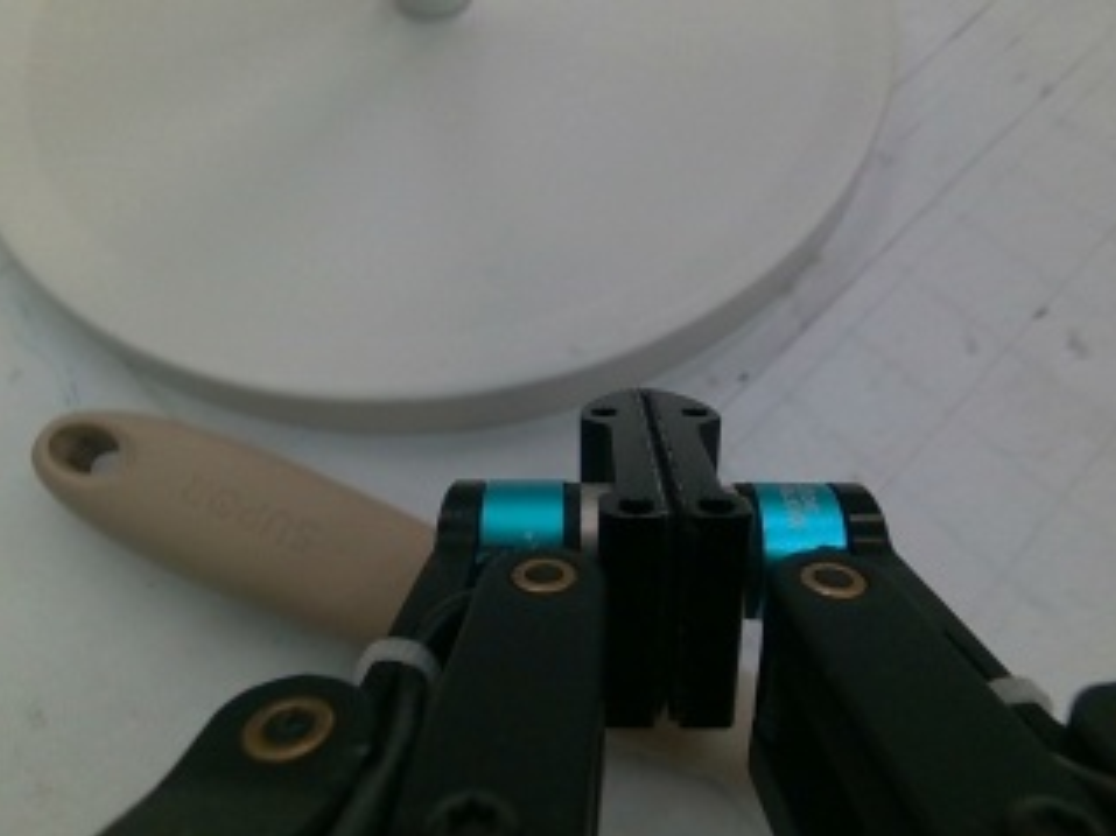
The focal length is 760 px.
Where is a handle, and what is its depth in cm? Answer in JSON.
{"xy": [243, 519], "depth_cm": 12.0}
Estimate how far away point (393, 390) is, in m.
0.135
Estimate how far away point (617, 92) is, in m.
0.164
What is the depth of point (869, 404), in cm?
14.4
